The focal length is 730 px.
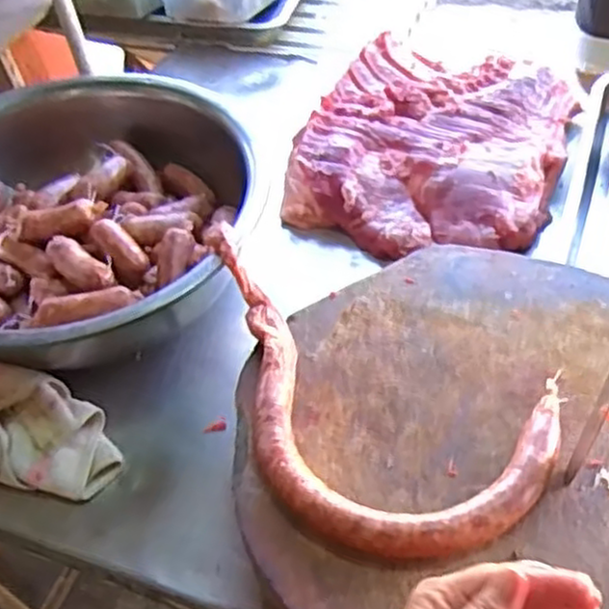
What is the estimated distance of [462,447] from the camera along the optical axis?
52.5cm

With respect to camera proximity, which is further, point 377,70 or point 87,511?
point 377,70

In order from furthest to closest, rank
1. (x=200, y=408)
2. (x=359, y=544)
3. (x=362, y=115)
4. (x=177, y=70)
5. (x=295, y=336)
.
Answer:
(x=177, y=70) > (x=362, y=115) > (x=200, y=408) > (x=295, y=336) > (x=359, y=544)

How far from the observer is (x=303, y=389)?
0.571 metres

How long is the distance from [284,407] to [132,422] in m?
0.207

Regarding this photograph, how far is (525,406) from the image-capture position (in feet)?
1.780

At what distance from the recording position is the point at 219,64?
1114 millimetres

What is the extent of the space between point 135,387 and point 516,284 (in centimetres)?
37.1

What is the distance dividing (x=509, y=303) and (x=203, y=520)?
31.4 centimetres

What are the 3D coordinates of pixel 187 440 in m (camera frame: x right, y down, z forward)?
(-0.105, 0.124, 0.663)

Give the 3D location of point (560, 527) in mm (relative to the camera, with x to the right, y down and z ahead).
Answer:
(172, 150, 472)

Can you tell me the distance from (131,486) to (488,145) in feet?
1.716

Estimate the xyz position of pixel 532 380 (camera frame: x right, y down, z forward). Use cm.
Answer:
(17.8, 6.0, 55.8)

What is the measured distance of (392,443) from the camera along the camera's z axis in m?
0.533

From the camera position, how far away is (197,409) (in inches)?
26.83

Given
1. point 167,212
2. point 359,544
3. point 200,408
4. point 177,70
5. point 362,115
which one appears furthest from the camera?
point 177,70

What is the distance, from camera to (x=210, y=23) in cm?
108.8

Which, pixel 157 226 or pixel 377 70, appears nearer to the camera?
pixel 157 226

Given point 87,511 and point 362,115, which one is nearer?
point 87,511

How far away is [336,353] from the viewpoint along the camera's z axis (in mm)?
595

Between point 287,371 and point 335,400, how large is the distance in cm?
4.3

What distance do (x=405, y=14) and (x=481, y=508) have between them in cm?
93.5

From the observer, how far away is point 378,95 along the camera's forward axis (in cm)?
89.8
